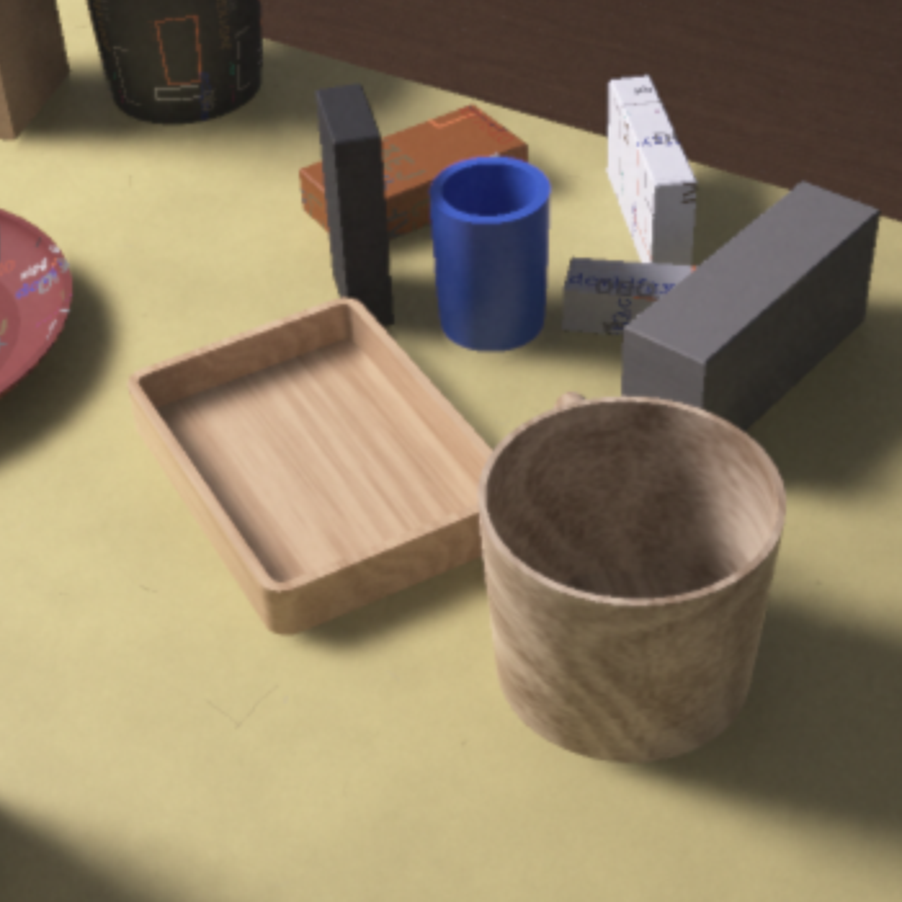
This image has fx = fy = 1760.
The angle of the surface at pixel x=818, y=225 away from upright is 90°.
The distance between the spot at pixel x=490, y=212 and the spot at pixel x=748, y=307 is 13 cm.
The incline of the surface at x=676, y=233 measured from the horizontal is 90°.
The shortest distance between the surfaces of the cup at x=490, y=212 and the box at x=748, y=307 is 6 cm.
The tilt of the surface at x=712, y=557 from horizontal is 87°.
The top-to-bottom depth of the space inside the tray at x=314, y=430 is 2 cm.
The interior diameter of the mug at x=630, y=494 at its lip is 9 cm.
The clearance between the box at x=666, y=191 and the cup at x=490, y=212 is 5 cm.
